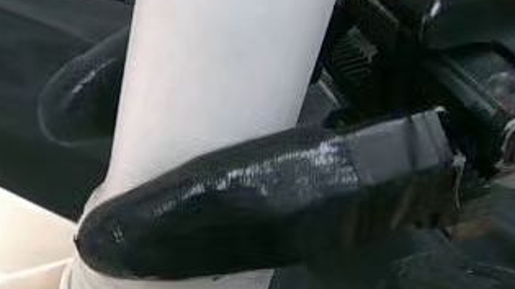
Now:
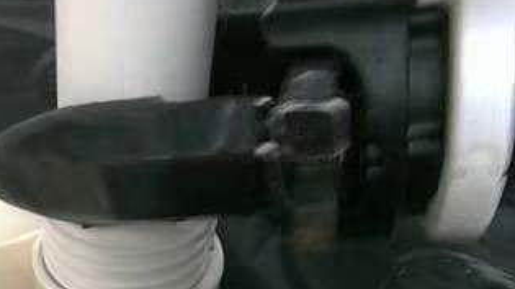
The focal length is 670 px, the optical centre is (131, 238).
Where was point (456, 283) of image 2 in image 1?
on the gripper
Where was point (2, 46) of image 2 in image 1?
[23, 35]
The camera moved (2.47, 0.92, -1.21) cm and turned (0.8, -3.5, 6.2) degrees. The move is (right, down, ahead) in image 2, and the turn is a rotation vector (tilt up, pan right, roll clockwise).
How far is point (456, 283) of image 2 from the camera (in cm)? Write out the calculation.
Same point in image 1: it moves with the camera, so can't triangulate
Depth by eye ≈ 8.3 cm
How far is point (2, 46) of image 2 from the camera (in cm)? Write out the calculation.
Same point in image 1: (23, 35)
Lens distortion: small
Without the rotation = (23, 35) rotated by (-0.8, 3.5, -6.2) degrees = (44, 57)
Disparity in x = 44 − 2 = 42 px
Pixels from centre = 44 − 131 = -87 px
Depth = (focal length × move right − pixels from centre × move ahead) ÷ disparity = (670 × 2.47 − (-87) × (-1.21)) ÷ 42 = (1654.9 − 105.27) ÷ 42 = 1549.63 ÷ 42 = 36.9 cm
